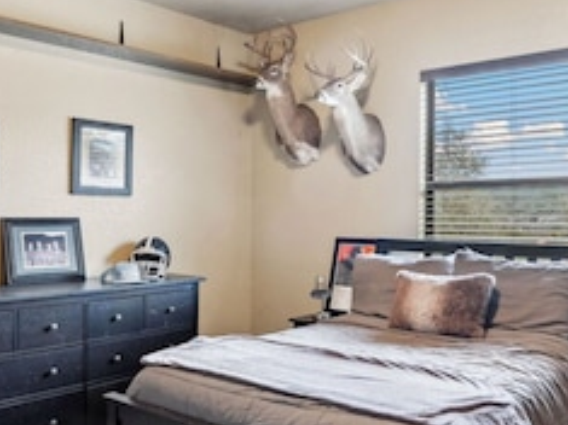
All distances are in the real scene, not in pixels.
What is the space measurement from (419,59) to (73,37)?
6.68 feet

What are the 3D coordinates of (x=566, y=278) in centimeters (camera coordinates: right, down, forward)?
(133, 31, 297)

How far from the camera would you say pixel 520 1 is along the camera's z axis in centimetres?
361

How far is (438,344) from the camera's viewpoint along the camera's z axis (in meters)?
2.84

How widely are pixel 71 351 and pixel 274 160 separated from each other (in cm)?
207

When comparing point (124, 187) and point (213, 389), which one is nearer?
point (213, 389)

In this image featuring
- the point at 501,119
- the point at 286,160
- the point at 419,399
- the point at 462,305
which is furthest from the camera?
the point at 286,160

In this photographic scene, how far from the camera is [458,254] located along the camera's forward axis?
3.42 m

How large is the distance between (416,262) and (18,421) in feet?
6.87

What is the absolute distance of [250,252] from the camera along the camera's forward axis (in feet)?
16.6

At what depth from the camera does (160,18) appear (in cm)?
446

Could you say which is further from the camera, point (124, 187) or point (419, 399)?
point (124, 187)

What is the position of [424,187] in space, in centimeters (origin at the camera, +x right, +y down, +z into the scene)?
(89, -16, 405)

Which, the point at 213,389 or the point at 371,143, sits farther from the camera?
the point at 371,143

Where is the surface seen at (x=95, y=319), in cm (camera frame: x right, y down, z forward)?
(-96, 56, 352)

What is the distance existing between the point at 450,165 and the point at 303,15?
5.05 feet

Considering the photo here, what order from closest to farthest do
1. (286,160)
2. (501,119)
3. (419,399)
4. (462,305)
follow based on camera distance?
(419,399) < (462,305) < (501,119) < (286,160)

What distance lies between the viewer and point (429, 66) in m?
4.01

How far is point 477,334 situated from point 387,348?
1.60ft

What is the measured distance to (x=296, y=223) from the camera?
4.73 metres

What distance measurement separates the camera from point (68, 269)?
3919 millimetres

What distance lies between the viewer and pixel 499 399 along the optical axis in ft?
6.70

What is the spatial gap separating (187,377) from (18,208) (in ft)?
6.19
